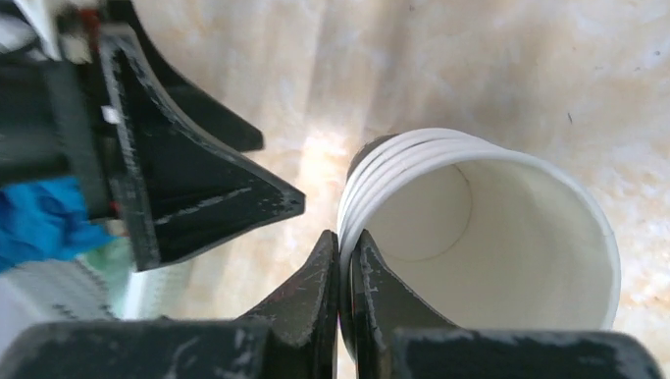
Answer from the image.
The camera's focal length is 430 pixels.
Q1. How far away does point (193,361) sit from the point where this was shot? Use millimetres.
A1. I'd say 32 millimetres.

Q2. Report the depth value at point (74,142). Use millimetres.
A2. 182 millimetres from the camera.

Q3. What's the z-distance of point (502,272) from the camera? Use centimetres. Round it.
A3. 19 centimetres or so.

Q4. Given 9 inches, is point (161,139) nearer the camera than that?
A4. Yes.

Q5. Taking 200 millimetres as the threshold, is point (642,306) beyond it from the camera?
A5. Yes.

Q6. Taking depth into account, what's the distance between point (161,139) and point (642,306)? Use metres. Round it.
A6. Around 0.29 metres.

